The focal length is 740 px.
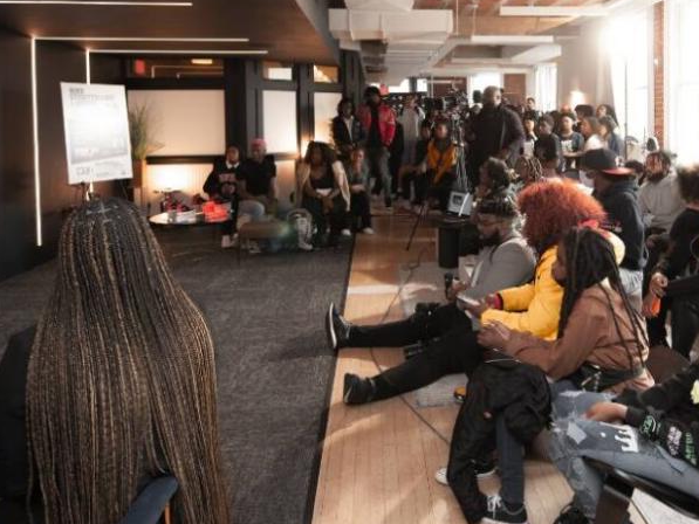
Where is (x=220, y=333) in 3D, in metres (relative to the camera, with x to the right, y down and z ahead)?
(-0.89, 0.50, 5.11)

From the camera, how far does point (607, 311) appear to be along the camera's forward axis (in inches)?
101

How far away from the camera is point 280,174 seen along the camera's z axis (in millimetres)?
11444

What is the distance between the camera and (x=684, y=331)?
3.86m

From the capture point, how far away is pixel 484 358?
11.6 ft

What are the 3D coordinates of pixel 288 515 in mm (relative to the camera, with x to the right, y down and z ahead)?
(-229, 943, 2801)

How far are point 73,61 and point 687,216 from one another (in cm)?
679

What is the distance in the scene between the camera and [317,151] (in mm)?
8413

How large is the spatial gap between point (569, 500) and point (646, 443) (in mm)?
837

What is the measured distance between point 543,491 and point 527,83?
19883 millimetres

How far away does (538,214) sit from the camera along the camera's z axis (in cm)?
325

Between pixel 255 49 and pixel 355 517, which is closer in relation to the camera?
pixel 355 517

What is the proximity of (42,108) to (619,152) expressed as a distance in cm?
699

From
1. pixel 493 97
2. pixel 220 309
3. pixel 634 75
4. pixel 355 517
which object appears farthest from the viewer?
pixel 634 75

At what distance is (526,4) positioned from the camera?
11.3 meters

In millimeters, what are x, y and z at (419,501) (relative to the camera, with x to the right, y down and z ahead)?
(268, 919, 2913)

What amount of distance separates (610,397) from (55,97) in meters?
7.01

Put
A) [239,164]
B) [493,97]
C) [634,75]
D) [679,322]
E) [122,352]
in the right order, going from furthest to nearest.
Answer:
[634,75] > [239,164] > [493,97] > [679,322] > [122,352]

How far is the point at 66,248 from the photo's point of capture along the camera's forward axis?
1.48 meters

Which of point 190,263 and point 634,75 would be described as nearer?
point 190,263

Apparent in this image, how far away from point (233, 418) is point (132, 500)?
87.7 inches

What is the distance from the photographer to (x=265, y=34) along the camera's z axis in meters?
7.31

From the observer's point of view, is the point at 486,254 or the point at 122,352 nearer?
the point at 122,352
